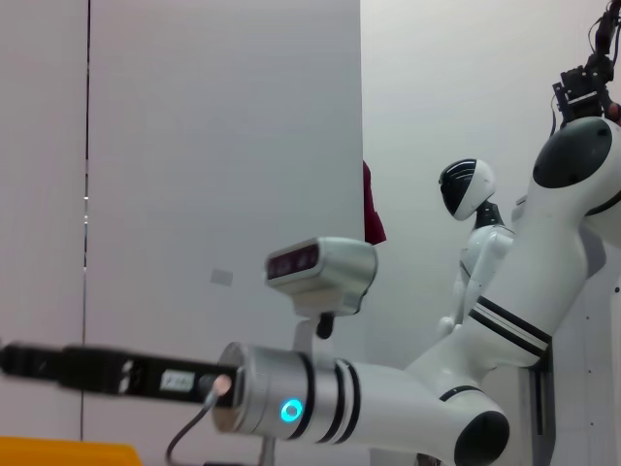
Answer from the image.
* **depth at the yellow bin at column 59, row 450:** 20 in
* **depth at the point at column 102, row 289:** 34 in
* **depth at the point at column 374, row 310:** 96 in
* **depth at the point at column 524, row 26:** 102 in
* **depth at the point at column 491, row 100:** 100 in
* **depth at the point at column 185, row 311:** 33 in
